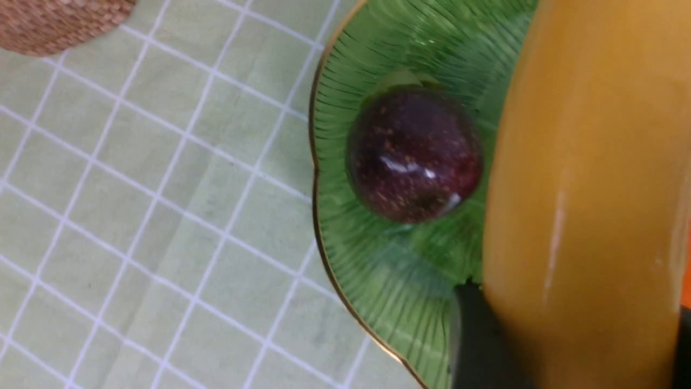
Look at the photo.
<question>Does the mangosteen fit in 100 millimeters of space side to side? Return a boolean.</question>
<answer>true</answer>
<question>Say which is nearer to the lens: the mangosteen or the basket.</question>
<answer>the mangosteen</answer>
